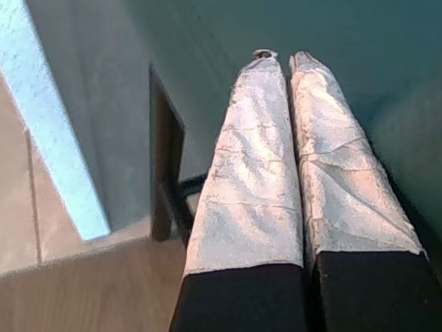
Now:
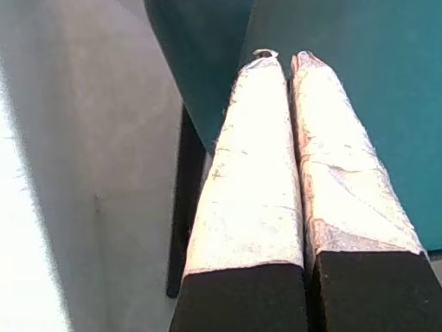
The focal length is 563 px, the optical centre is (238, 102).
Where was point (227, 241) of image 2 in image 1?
on the gripper
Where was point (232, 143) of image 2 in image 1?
on the gripper
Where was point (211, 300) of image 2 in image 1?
on the gripper
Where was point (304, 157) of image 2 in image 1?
on the gripper
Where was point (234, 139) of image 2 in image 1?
on the gripper
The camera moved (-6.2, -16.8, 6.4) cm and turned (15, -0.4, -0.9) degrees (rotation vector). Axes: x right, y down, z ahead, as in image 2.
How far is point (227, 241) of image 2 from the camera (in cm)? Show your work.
Same point in image 1: it moves with the camera, so can't triangulate
Depth: about 8.2 cm
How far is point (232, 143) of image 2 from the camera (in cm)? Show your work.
Same point in image 1: it moves with the camera, so can't triangulate
Depth: about 10.3 cm
